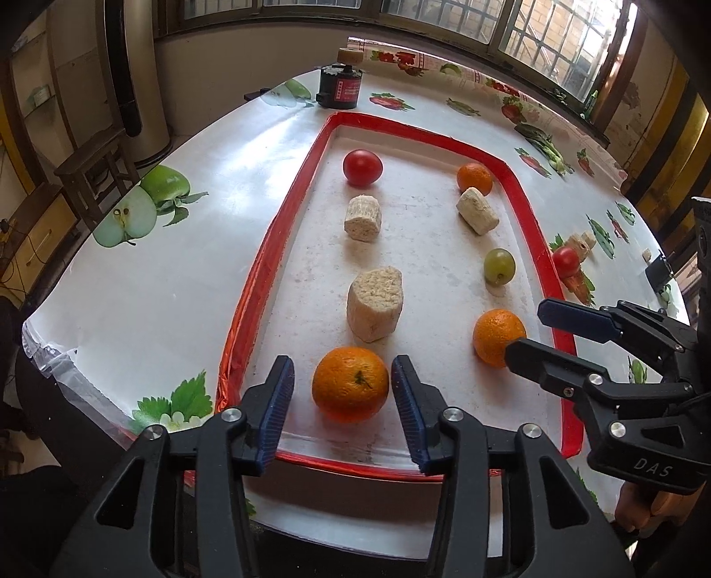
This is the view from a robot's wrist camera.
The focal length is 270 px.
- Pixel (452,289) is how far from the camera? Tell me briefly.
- Pixel (452,289) appears at a camera distance of 17.8 centimeters.
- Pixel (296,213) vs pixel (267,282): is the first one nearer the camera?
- no
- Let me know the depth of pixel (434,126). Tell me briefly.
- The scene depth at pixel (434,126) is 33.6 centimeters.
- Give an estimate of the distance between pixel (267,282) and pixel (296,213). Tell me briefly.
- The Euclidean distance from pixel (267,282) to pixel (296,213) measures 5.8 centimeters.
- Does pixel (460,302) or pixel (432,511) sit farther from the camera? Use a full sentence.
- Measured from the camera, the farther of pixel (460,302) and pixel (432,511) is pixel (460,302).
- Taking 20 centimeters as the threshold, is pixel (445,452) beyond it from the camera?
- no
